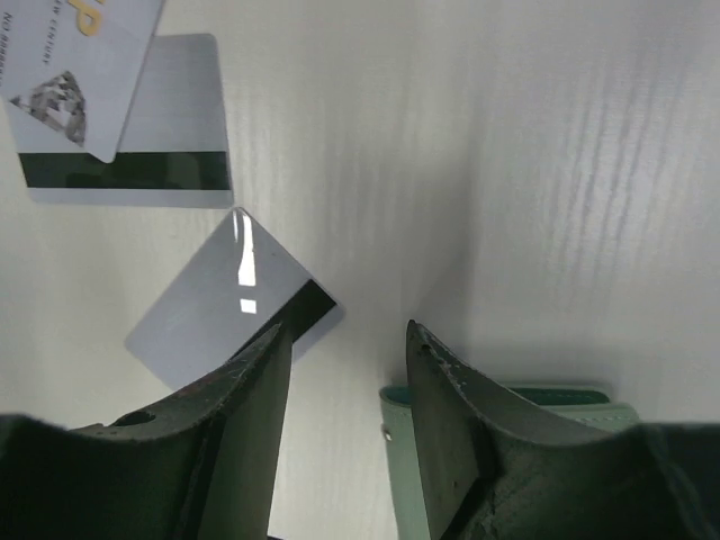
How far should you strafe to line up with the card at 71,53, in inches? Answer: left: 3.6
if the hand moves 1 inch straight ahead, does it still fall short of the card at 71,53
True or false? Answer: true
